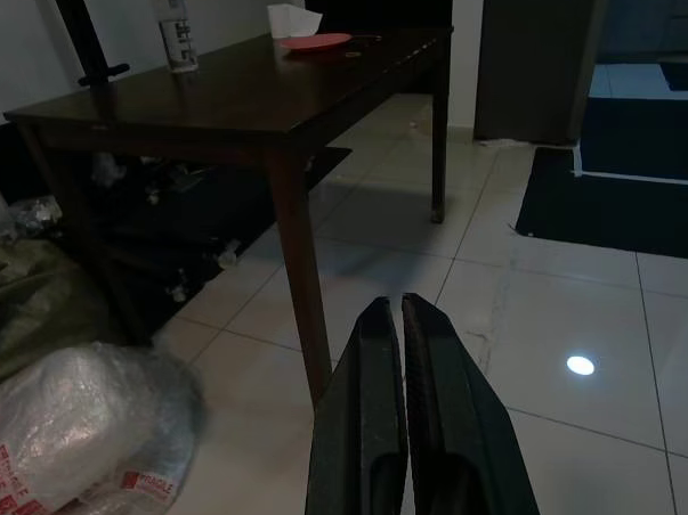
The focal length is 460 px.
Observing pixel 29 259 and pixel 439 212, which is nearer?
pixel 29 259

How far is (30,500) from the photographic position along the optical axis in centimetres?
76.1

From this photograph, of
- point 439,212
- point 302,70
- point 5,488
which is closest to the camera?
point 5,488

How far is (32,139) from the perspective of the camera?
0.958m

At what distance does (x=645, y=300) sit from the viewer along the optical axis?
1305mm

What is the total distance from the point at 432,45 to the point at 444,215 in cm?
69.9

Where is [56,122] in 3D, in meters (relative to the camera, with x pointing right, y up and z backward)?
(-0.562, 0.264, -0.900)

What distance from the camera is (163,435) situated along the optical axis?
3.165 ft

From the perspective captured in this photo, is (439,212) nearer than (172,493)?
No

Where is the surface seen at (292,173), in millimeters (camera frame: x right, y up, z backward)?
(-81, 131, -723)

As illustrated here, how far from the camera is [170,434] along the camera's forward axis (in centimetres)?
98.4

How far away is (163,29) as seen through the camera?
112.1 cm

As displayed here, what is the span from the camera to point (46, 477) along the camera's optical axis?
0.769 metres

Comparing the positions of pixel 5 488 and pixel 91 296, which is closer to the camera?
pixel 5 488

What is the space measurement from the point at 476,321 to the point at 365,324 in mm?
1261

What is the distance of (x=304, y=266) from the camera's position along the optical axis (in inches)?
32.12

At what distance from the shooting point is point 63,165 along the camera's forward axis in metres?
1.004

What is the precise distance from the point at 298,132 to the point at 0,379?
0.752 m

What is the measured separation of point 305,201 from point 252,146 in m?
0.126

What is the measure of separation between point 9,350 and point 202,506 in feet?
1.596

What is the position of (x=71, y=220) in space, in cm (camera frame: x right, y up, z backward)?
(-62.2, 8.5, -105.4)

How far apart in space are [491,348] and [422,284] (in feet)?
1.045

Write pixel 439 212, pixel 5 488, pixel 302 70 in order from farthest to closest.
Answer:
pixel 439 212 → pixel 302 70 → pixel 5 488
